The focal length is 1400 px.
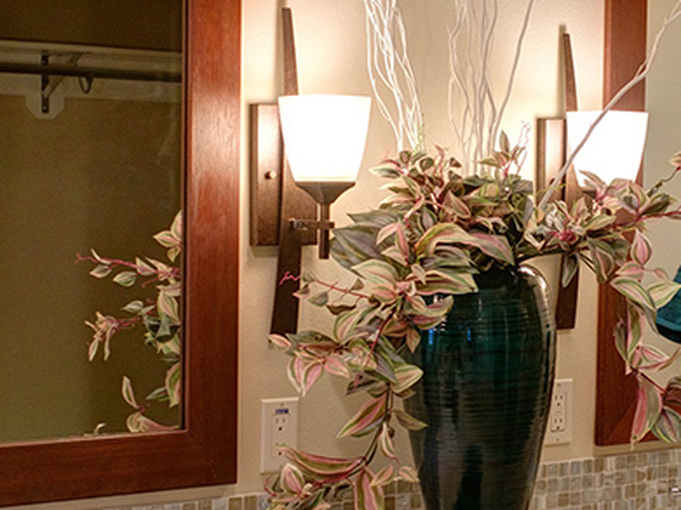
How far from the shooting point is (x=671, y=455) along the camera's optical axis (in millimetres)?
2833

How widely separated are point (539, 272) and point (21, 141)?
91cm

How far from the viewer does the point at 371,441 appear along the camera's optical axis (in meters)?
2.50

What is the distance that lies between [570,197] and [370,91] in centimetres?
46

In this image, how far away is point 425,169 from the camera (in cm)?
224

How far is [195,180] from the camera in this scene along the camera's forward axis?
2.31 metres

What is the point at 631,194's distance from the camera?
2300 mm

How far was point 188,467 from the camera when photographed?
7.57ft

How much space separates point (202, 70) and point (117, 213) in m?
0.27

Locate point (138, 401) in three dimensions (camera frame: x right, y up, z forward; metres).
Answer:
(-0.32, -0.23, 2.28)

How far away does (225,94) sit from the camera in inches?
92.1

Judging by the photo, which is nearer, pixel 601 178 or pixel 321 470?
pixel 321 470

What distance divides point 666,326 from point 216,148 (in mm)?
1054

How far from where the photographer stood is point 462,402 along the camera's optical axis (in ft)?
7.35

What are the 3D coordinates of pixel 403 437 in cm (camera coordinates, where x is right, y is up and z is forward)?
(11, -33, 252)

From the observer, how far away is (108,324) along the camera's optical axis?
2248 millimetres

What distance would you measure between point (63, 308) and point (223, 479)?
39 cm

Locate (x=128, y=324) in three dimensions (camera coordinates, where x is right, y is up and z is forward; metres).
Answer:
(-0.33, -0.11, 2.26)

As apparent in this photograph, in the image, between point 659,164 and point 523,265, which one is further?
point 659,164

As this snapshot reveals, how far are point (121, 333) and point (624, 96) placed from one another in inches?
43.7
